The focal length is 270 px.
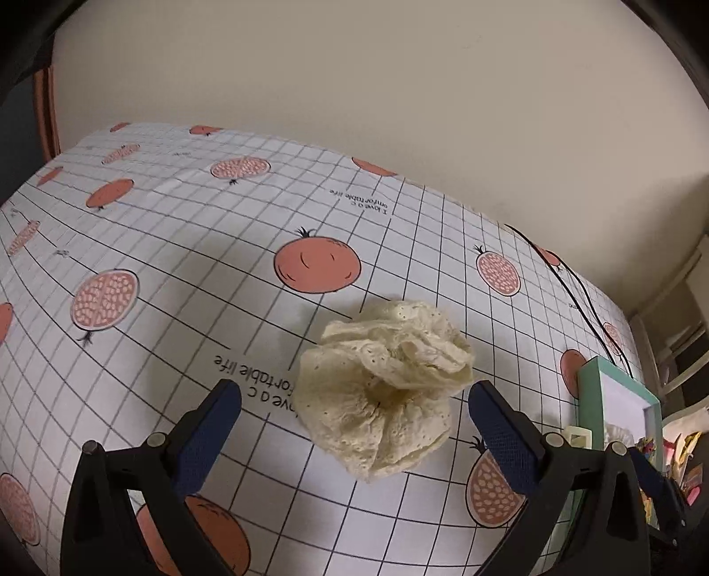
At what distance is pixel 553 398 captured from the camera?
190 mm

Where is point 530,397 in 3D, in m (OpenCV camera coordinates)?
(0.150, 0.078, 0.185)

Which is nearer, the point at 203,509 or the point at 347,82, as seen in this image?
the point at 203,509

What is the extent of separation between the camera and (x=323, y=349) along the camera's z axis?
0.135 meters

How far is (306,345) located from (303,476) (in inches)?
3.20

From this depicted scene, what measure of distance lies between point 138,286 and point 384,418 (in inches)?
7.77

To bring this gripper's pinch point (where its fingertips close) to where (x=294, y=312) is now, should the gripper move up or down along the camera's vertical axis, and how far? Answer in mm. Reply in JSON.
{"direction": "up", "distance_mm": 29}

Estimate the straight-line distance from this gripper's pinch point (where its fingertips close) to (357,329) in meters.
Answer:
0.024

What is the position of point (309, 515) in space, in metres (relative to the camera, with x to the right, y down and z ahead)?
(-0.023, 0.111, 0.111)

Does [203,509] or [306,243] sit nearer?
[203,509]

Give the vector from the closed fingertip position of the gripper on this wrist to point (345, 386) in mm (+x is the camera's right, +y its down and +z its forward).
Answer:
(-4, 6, 3)

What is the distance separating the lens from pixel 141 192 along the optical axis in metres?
0.220

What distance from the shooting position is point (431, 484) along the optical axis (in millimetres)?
133

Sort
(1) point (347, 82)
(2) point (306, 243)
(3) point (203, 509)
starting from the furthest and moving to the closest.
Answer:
(1) point (347, 82) > (2) point (306, 243) > (3) point (203, 509)

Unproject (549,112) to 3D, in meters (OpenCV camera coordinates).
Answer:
(0.269, -0.264, 0.227)

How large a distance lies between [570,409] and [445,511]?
16.8 centimetres

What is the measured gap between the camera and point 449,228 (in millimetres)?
295

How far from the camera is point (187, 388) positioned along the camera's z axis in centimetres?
13.4

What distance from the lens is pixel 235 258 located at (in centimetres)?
19.8

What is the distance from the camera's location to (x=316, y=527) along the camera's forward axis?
0.350ft

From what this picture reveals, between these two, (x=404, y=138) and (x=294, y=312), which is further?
(x=404, y=138)

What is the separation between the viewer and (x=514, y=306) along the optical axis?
245 millimetres

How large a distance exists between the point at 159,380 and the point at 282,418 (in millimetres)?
80

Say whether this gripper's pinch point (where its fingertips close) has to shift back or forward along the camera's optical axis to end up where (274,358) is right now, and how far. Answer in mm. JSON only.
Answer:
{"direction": "forward", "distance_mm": 29}

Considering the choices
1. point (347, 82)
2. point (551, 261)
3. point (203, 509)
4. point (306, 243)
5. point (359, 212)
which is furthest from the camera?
point (551, 261)

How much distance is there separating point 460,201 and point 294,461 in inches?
15.77

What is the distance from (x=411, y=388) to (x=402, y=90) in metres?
0.368
